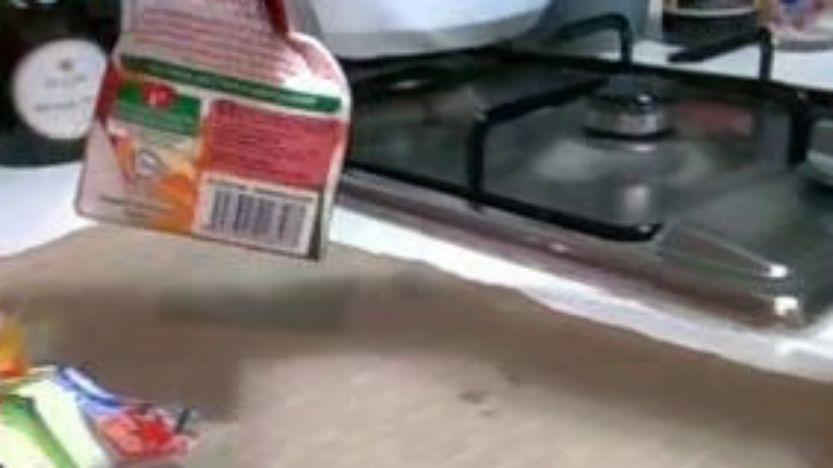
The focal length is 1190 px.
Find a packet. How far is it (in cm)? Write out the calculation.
Location: (219, 113)
Endpoints: (119, 45), (349, 93)
Size in the image = sqrt((349 - 119)^2 + (93 - 45)^2) = 235 px
Real size ≈ 5.6 cm
Depth = focal length * real size / size in the image = 1190 * 5.6 / 235 = 28.4 cm
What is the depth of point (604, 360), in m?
0.381
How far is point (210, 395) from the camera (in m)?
0.375
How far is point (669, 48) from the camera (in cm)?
79.5
